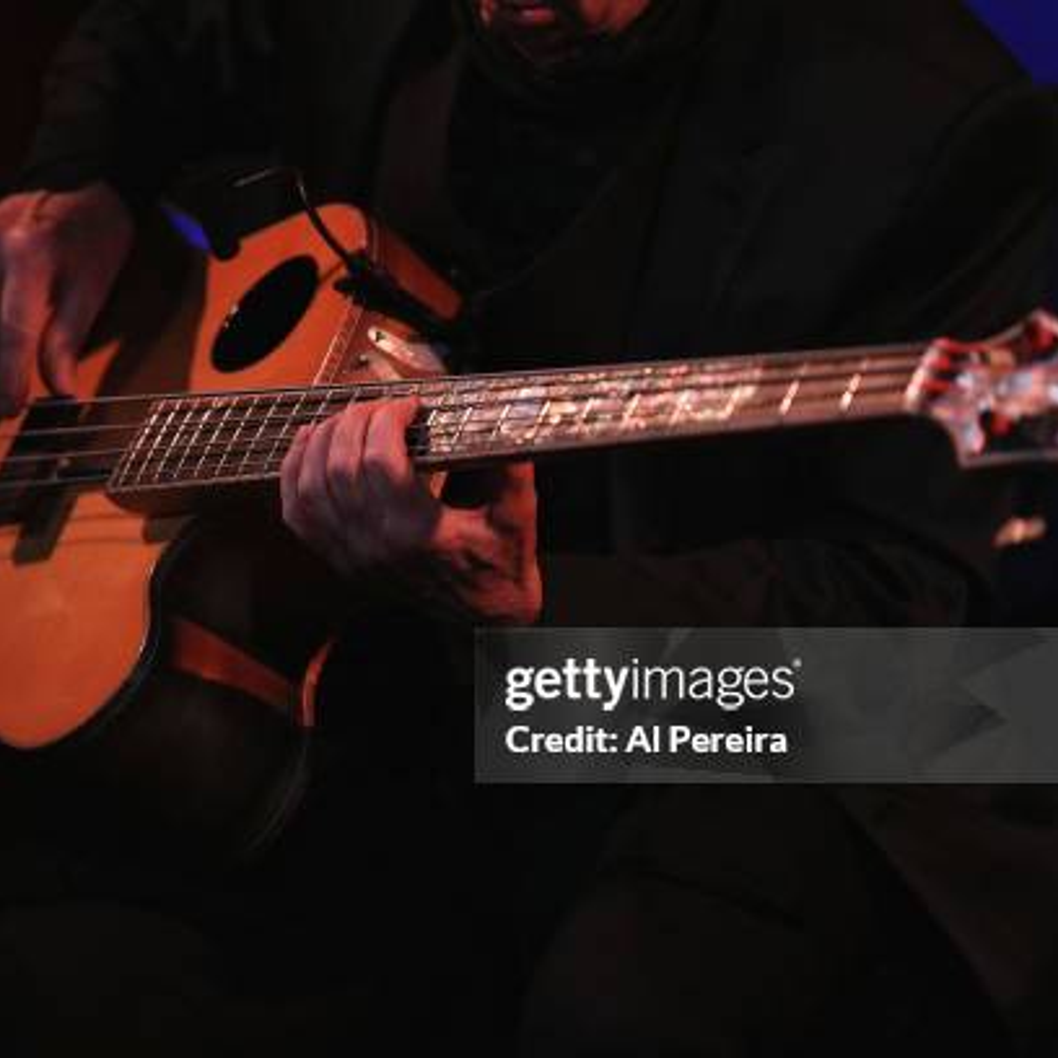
The guitar neck is at a depth of 1.96 m.
The distance between the lens and the acoustic bass guitar is 2.19 m.
The guitar string near <105, 473> is at a depth of 2.26 m.
In this image, the depth of pixel <221, 465> is roughly 2.12 m.
Taking depth into account, the guitar string near <105, 473> and the acoustic bass guitar near <149, 530> are 0.09 m apart.
Along the camera's viewing axis, pixel <659, 662> is 2.16 m out.
The camera's distance to pixel <190, 898> comes out to 2.29 m.
